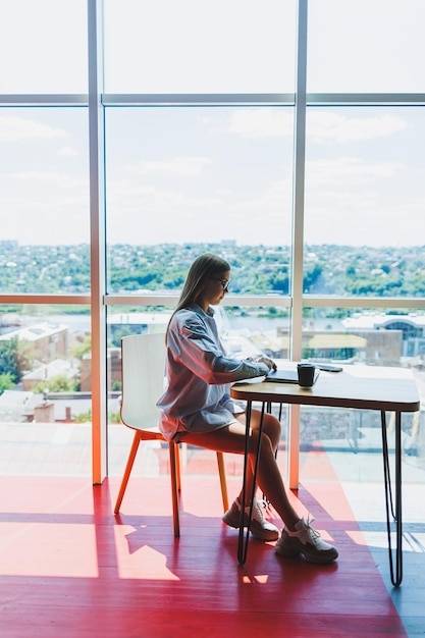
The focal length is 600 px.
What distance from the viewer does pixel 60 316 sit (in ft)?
10.6

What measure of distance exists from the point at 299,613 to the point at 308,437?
4.06ft

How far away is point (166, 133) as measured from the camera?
3178 mm

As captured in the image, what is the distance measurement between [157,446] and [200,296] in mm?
1077

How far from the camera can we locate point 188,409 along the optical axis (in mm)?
2553

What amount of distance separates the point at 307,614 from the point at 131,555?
2.49ft

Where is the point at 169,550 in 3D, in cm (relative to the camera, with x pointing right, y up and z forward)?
(-18, -96, 247)

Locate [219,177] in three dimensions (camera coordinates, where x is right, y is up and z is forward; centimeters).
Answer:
(4, 76, 319)

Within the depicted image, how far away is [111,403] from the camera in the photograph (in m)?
3.31

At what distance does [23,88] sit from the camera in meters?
3.12

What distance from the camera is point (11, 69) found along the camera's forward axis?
3.12 metres

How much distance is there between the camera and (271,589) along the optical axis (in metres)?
2.19

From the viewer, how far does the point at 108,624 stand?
6.44ft

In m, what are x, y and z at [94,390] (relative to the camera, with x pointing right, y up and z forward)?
(-0.63, -0.38, 3.18)

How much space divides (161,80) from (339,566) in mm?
2474

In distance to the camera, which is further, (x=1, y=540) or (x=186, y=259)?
(x=186, y=259)

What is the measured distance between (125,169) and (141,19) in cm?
77

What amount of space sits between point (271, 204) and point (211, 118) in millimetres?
552

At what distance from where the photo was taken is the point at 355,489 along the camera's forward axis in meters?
3.14

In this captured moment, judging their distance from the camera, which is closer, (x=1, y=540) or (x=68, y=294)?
(x=1, y=540)

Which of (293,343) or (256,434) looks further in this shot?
(293,343)
